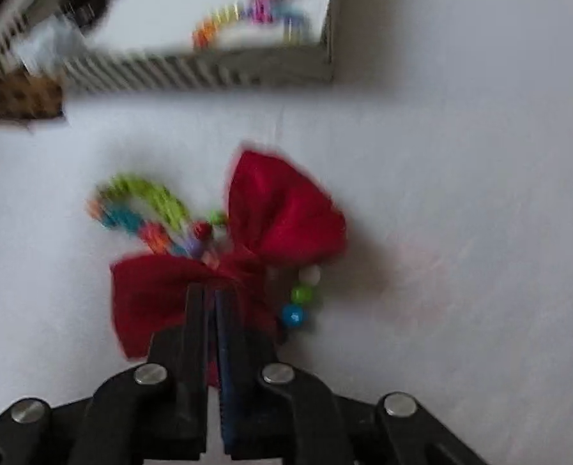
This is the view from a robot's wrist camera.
How far away from the viewer does the spot at (42, 188) sit? In millimetres, please. -> Roughly 239 millimetres from the viewpoint.
I'd like the distance from the camera to the spot at (275, 451). In millimetres, please. -> Maybe 72 millimetres.
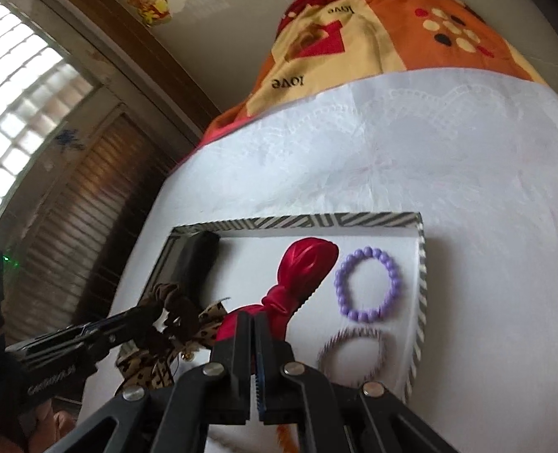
How far away from the viewer does the spot at (356, 310) sit? In millimetres, please. -> Roughly 207 millimetres from the viewpoint.
I'd like the distance from the camera to the spot at (110, 163). In millimetres, please. -> Maybe 496 millimetres.
